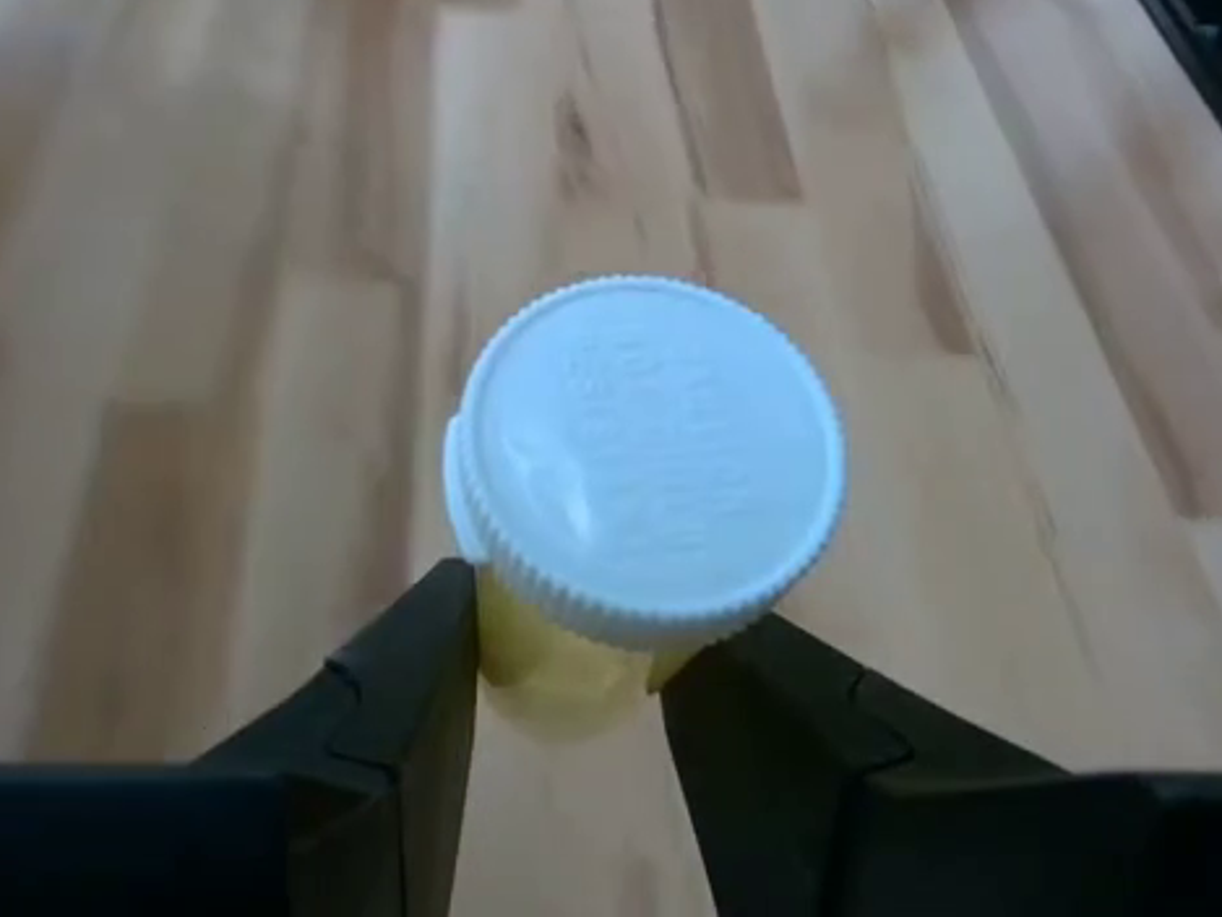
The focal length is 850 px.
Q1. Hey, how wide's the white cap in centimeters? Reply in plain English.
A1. In reality, the white cap is 2.7 centimetres wide.

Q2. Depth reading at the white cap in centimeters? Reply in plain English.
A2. From the viewpoint of this photo, the white cap is 5.9 centimetres away.

